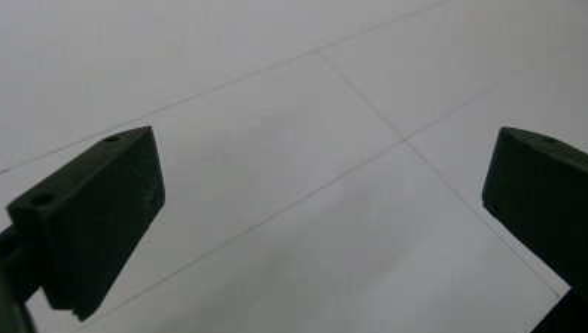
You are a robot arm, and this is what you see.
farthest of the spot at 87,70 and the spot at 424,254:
the spot at 87,70
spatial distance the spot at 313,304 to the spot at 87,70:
0.193 m
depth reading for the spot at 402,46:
0.239 m
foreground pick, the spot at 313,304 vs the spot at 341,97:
the spot at 313,304
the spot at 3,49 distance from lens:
0.207 m
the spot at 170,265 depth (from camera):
0.146 m
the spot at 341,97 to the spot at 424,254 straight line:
0.107 m
